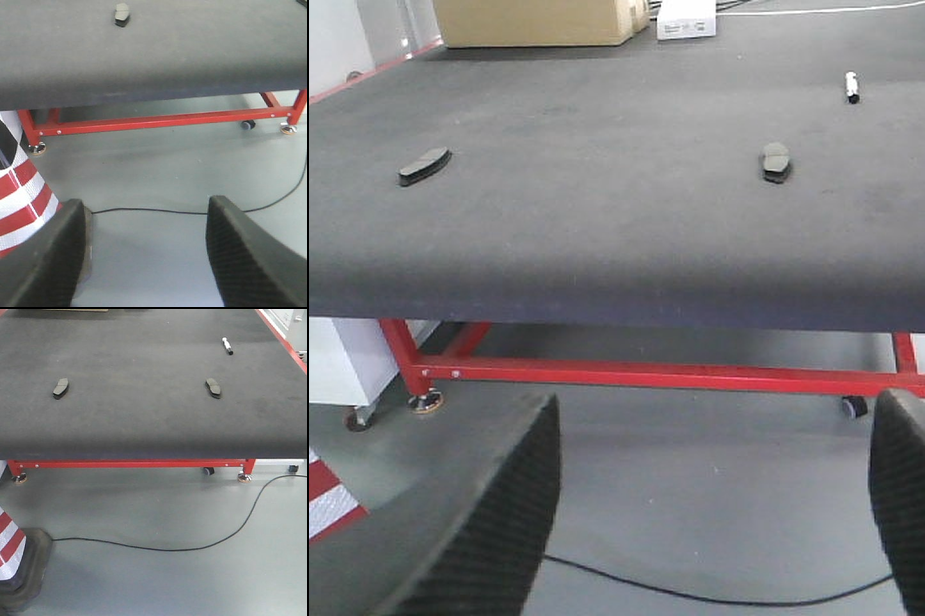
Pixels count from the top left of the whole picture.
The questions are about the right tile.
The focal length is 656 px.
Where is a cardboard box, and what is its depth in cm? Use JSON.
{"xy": [536, 6], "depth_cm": 154.9}
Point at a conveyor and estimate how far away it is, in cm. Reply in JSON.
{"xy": [691, 231], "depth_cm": 72.0}
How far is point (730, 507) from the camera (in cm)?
125.0
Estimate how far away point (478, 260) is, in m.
0.710
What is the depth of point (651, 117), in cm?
107.1
